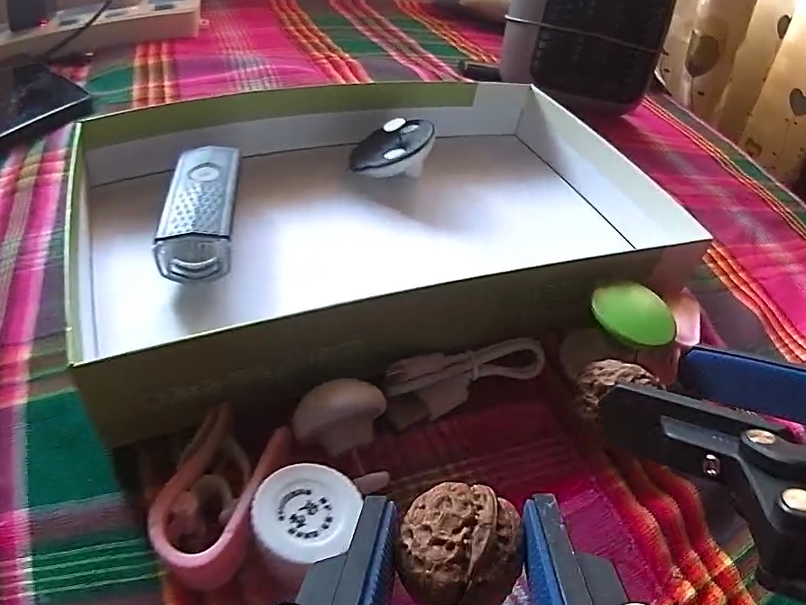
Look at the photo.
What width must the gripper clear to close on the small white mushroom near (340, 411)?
2.1 cm.
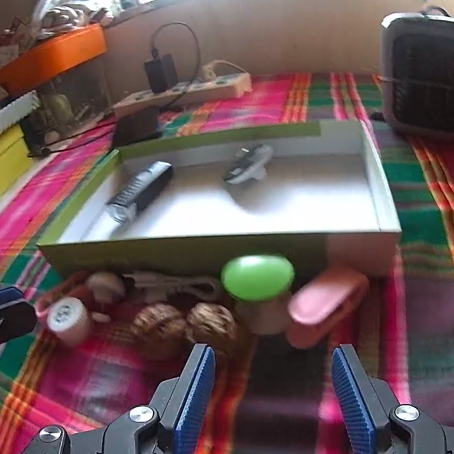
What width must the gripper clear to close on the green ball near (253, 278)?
3.5 cm.
